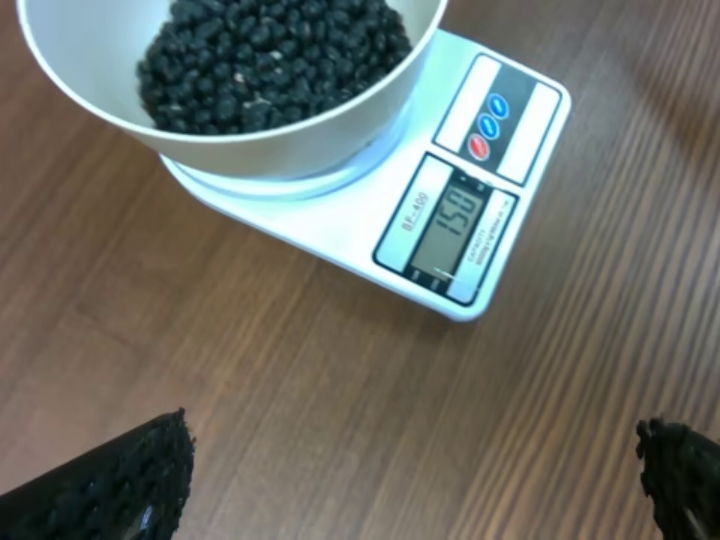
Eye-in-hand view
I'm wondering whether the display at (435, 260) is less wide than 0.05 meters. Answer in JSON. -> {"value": true}
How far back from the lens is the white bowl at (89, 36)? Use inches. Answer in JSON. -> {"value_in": 8.2}
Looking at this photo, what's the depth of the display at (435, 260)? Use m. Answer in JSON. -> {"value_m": 0.246}
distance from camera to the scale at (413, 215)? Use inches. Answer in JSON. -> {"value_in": 9.8}
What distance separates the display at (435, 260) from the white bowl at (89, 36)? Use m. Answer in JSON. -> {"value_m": 0.183}
